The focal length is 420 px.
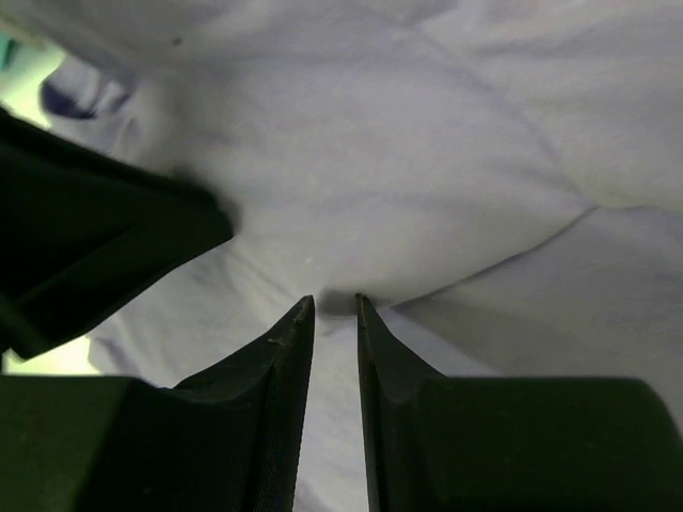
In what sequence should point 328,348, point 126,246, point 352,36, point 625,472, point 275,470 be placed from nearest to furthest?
1. point 625,472
2. point 275,470
3. point 352,36
4. point 126,246
5. point 328,348

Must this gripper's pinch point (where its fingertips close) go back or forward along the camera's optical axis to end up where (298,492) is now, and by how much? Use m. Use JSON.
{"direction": "forward", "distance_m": 0.061}

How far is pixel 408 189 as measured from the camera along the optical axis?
0.133 metres

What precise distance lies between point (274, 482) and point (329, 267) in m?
0.088

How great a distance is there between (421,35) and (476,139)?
0.108ft

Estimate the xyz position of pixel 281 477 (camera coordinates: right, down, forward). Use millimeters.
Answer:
(-14, 45, 83)

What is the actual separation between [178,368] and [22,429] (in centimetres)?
22.9

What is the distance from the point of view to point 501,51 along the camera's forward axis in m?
0.107

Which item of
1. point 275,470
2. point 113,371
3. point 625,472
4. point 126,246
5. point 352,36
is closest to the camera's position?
point 625,472

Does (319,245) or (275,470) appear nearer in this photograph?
(275,470)

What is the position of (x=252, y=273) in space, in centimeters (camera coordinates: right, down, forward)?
(-4.3, 0.9, 18.4)

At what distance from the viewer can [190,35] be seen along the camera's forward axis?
0.493ft

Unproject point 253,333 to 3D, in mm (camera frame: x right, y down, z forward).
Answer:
(-46, 38, 198)

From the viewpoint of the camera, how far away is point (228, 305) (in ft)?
0.664

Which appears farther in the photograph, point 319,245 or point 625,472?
point 319,245

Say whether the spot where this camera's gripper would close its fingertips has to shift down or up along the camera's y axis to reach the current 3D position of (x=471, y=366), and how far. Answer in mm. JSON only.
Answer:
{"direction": "down", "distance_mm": 19}

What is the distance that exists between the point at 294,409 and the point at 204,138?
0.419 ft

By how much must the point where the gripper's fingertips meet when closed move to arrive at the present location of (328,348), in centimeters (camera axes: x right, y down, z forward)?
(-0.4, 2.1, 2.6)

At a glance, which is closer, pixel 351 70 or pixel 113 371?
pixel 351 70

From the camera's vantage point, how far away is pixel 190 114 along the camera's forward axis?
18.1cm

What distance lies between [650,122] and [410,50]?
6.4 centimetres

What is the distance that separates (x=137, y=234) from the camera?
15.4 cm

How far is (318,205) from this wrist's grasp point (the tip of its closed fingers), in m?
0.037

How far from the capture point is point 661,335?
10.9 cm

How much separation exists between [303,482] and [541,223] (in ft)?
0.556

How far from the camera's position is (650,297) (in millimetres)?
108

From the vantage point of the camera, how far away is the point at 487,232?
0.123 metres
